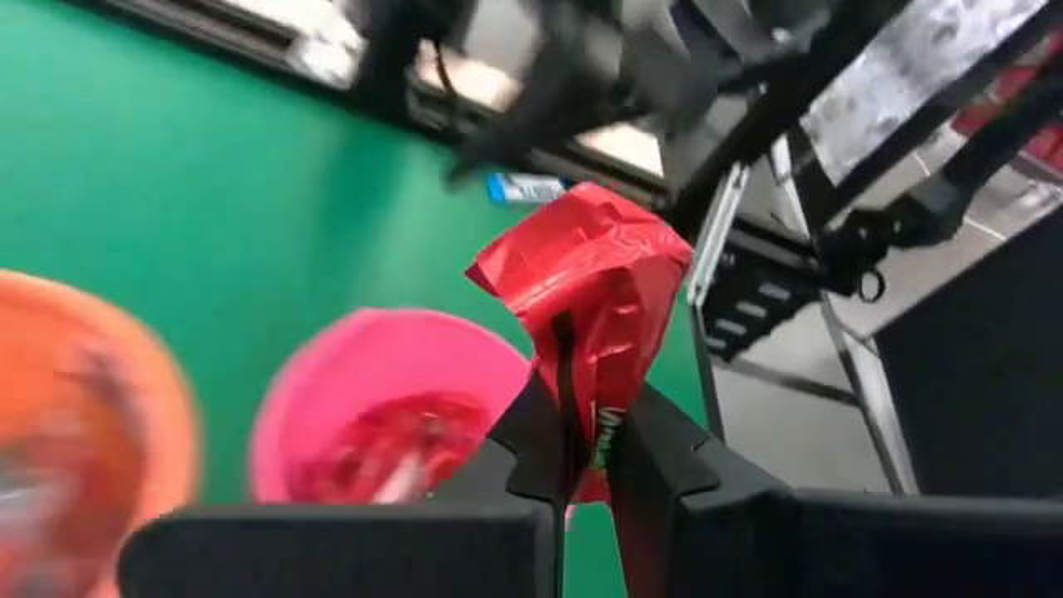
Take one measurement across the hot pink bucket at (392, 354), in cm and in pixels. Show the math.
Physical span: about 12.7 cm
Edge pixels: (253, 432), (499, 338)
Span in the image = sqrt((499 - 253)^2 + (432 - 338)^2) = 263 px
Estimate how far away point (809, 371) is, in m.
2.066
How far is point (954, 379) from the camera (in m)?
1.845
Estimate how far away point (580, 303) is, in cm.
7.8
